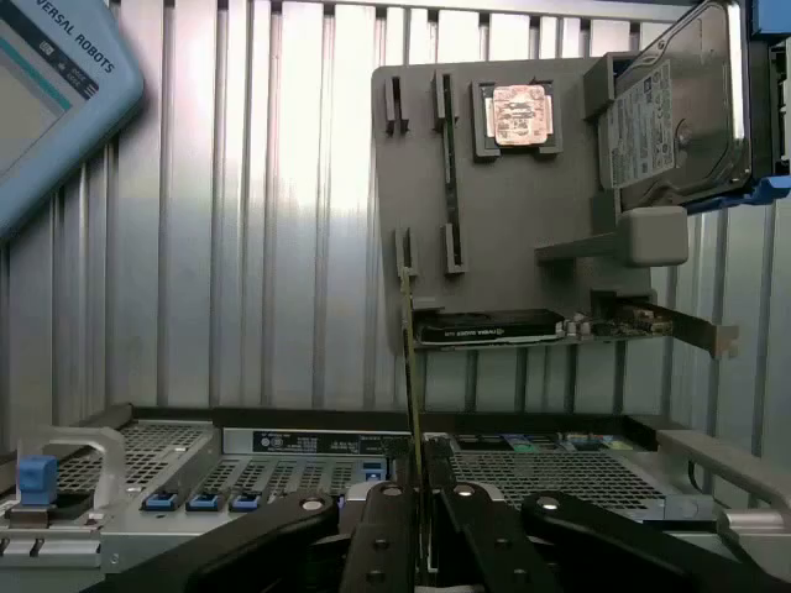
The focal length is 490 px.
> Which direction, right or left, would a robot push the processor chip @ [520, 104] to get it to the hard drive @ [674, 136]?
right
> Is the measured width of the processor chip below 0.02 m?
no
